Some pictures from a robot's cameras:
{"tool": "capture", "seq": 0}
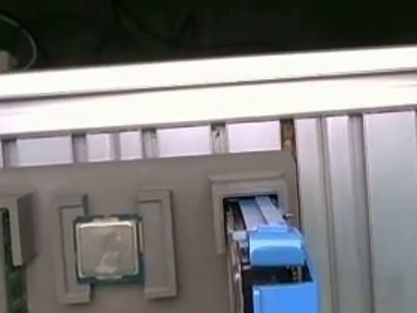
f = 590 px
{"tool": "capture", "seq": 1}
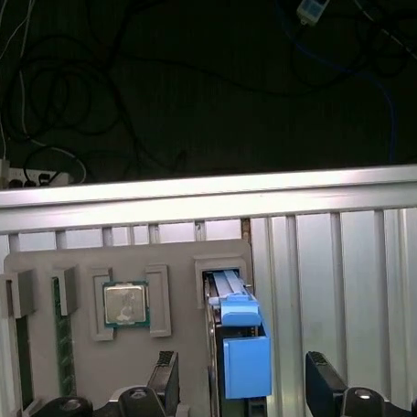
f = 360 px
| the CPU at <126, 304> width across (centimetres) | 3.5 |
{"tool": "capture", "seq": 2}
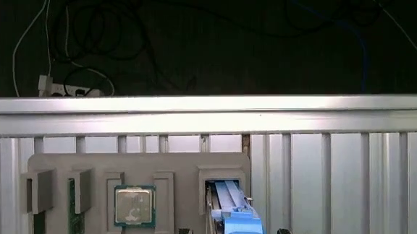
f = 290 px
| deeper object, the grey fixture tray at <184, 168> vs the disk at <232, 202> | grey fixture tray |
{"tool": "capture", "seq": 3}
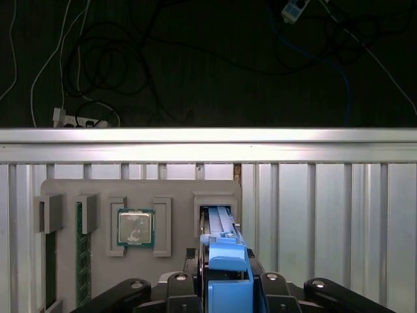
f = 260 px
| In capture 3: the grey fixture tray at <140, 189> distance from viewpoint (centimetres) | 26.4 |
